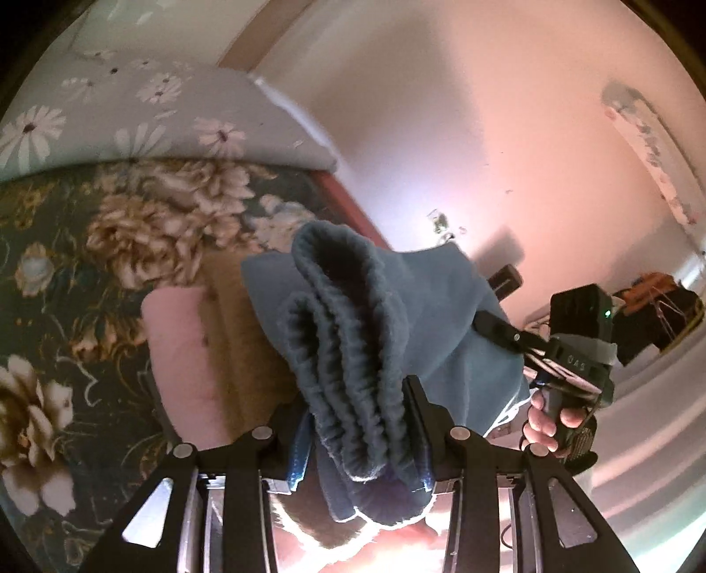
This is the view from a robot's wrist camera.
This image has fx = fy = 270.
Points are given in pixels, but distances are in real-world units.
Measure the spot at pixel (492, 136) to the spot at pixel (444, 474), straight line. -> approx. 175.7 cm
Quick sanity check: the spot at pixel (492, 136) more than 60 cm out from the camera? -> yes
Tell me the distance between the camera and the spot at pixel (206, 381). -> approx. 15.9 cm
Distance of the spot at pixel (262, 285) from the lens? -> approx. 15.1 cm
Estimate the true distance between the spot at pixel (262, 285) and the spot at pixel (475, 97). -> approx. 183.8 cm
I'd like the distance from the camera to the spot at pixel (444, 474). -> approx. 6.6 cm
Say how far the spot at pixel (550, 284) is from the spot at pixel (257, 210). -> approx. 159.3 cm
How far from the camera would you say the spot at pixel (550, 284) is? -> approx. 132.1 cm
